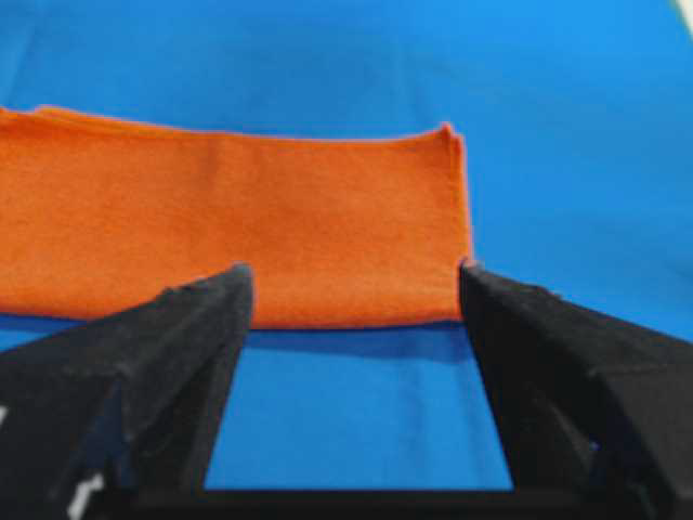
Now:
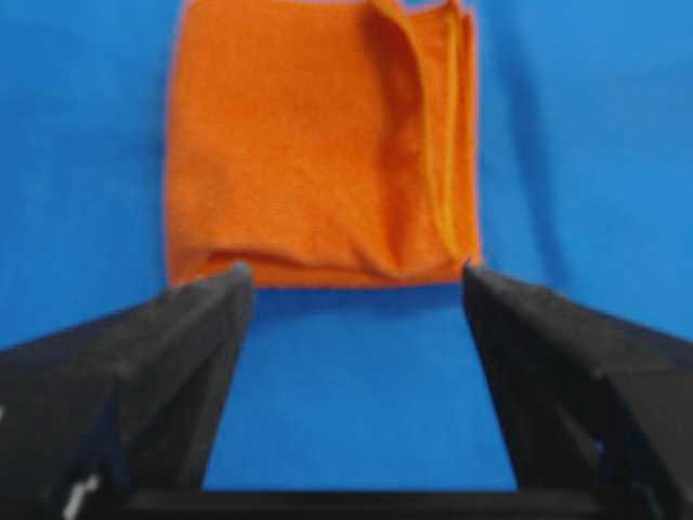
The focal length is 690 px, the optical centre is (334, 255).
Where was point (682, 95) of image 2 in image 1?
[569, 234]
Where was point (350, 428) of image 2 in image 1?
[273, 468]
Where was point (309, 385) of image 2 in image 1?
[240, 427]
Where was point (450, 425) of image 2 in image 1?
[363, 472]
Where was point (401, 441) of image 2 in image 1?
[318, 483]
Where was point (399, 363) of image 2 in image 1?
[322, 416]
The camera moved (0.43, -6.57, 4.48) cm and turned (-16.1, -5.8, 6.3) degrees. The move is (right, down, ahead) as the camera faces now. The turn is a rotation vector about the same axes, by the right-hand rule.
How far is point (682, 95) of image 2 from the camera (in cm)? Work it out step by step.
Match in image 1: (569, 234)
Lens distortion: small
Without the rotation = (569, 234) rotated by (16.1, 5.8, -6.3) degrees = (651, -5)
Disparity in y = -5 - 95 = -100 px
Pixels from centre = -5 - 255 = -260 px
Depth = (focal length × move down - pixels from centre × move ahead) / disparity = (690 × (-6.57) - (-260) × 4.48) / (-100) = (-4533.3 - (-1164.8)) / (-100) = -3368.5 / (-100) = 33.7 cm
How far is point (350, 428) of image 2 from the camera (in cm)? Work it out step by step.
Match in image 1: (273, 468)
Lens distortion: small
Without the rotation = (273, 468) rotated by (16.1, 5.8, -6.3) degrees = (357, 269)
Disparity in y = 269 - 428 = -159 px
Pixels from centre = 269 - 255 = 14 px
Depth = (focal length × move down - pixels from centre × move ahead) / disparity = (690 × (-6.57) - 14 × 4.48) / (-159) = (-4533.3 - 62.72) / (-159) = -4596.02 / (-159) = 28.9 cm
